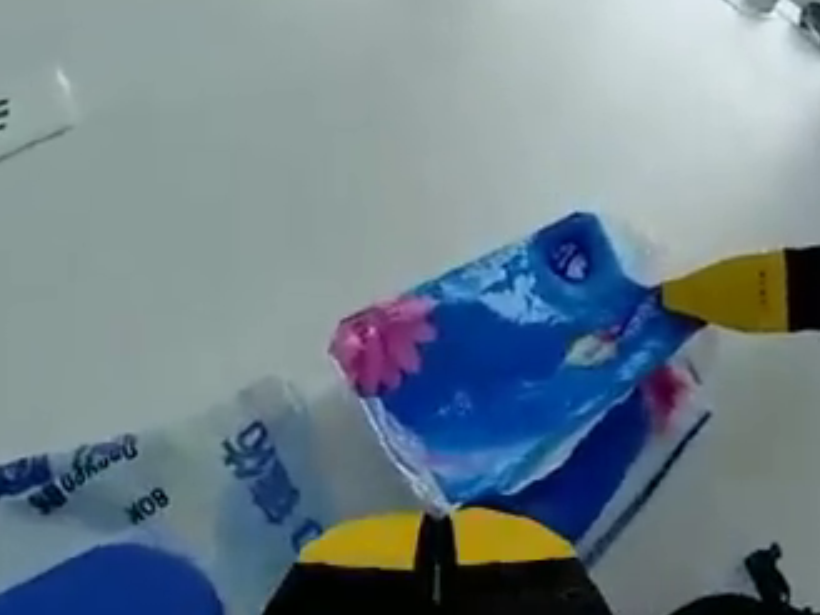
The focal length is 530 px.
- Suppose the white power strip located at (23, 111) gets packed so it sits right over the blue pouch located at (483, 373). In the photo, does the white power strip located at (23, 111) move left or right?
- right
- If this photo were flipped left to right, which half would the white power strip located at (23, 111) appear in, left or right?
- right
